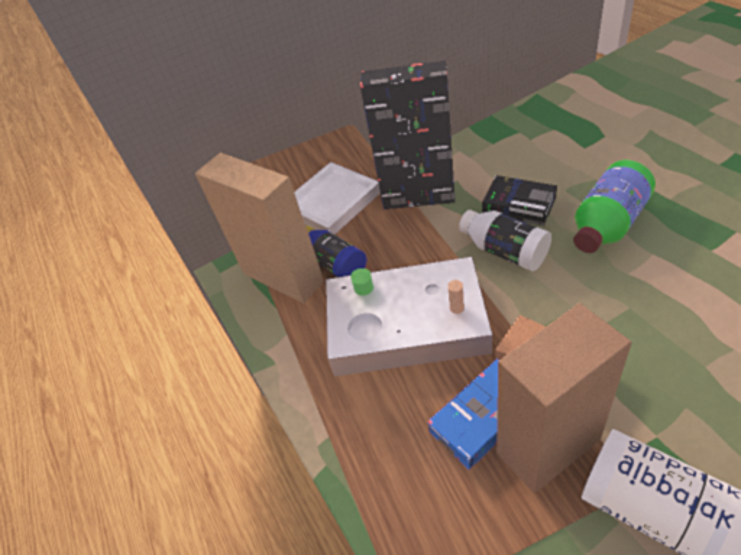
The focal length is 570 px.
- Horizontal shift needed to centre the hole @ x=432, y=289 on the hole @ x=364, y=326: 8.9 centimetres
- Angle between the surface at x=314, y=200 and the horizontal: 1°
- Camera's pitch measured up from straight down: 42°
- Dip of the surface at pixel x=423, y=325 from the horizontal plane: 0°
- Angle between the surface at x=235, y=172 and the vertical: 90°
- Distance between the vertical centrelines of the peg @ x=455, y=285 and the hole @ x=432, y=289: 3.9 centimetres
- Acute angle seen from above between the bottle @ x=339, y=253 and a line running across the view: 44°
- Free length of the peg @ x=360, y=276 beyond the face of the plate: 2.0 centimetres
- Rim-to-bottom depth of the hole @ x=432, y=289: 0.5 centimetres
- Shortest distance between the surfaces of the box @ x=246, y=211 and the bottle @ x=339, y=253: 0.7 centimetres
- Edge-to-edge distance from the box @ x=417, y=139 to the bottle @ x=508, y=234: 5.5 centimetres
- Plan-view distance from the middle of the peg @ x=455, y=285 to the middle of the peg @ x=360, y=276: 11.3 centimetres
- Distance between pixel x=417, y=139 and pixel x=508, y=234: 16.6 centimetres
